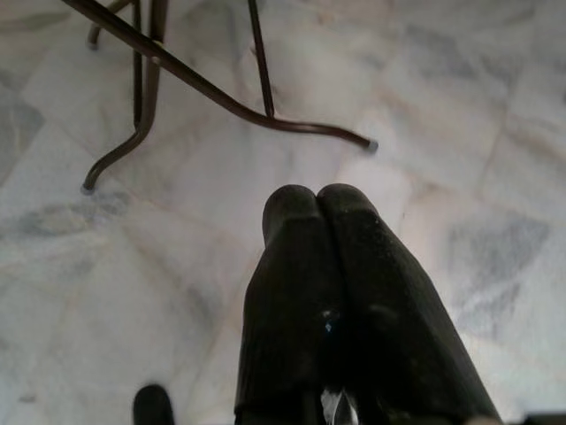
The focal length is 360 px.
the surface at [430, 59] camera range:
83 cm
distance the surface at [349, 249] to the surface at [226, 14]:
99 cm
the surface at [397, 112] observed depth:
79 cm
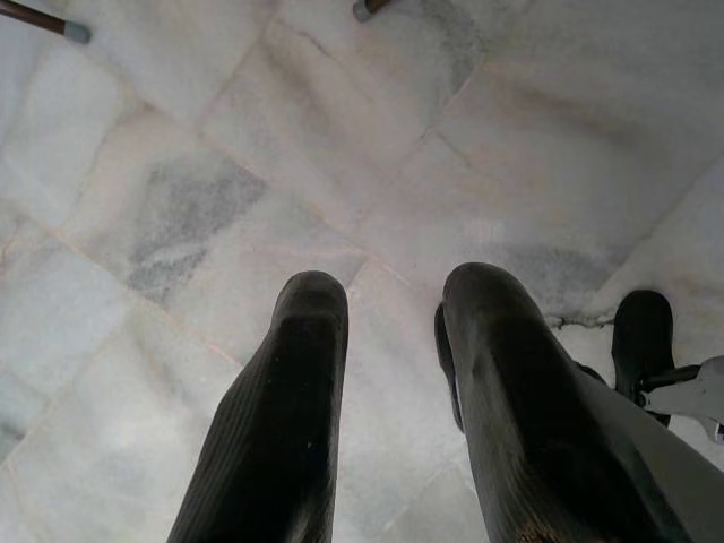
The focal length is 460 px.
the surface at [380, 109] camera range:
64 cm
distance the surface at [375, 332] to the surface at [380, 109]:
31 cm
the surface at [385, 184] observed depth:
64 cm
